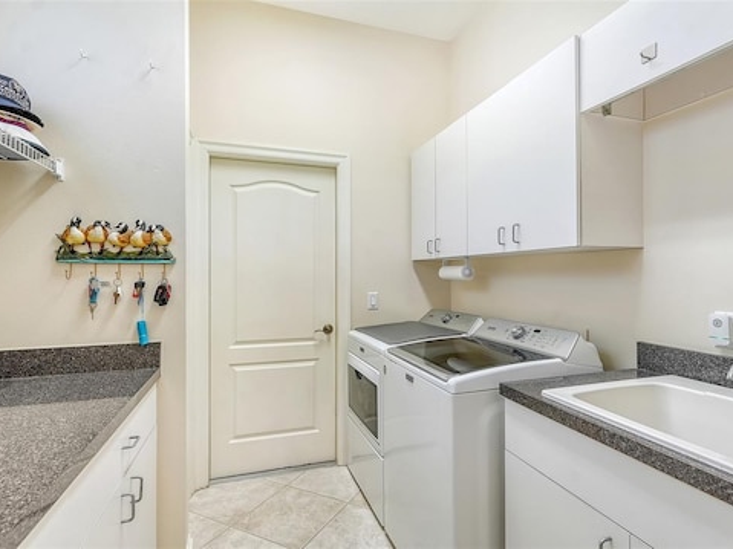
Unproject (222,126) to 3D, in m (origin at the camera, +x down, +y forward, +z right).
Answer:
(-0.89, 2.43, -0.85)

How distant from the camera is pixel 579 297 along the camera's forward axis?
1767mm

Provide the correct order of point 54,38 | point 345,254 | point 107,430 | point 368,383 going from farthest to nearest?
1. point 345,254
2. point 368,383
3. point 54,38
4. point 107,430

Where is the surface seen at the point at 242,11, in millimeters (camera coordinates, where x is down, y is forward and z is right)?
(-1597, 2459, -746)

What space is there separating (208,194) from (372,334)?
1.30 metres

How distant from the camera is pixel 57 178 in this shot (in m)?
1.52

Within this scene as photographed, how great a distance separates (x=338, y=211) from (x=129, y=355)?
1.49m

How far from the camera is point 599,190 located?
1.39m

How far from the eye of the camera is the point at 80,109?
1.55m

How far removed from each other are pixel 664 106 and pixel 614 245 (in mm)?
506

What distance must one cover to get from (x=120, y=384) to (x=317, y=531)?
1.25 meters

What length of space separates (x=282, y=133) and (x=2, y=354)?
175 centimetres

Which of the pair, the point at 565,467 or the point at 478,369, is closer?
the point at 565,467

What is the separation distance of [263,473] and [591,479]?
6.96 feet

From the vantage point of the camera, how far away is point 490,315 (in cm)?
239

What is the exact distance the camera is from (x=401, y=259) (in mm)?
2726

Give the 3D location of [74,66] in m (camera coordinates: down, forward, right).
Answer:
(-0.78, 1.55, -1.09)

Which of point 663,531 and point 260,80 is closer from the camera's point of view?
point 663,531

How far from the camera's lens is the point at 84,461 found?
0.86 meters

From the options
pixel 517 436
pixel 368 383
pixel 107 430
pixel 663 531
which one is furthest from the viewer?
pixel 368 383

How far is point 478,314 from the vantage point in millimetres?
2509

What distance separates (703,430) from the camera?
1.13 m

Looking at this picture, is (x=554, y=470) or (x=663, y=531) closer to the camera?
(x=663, y=531)
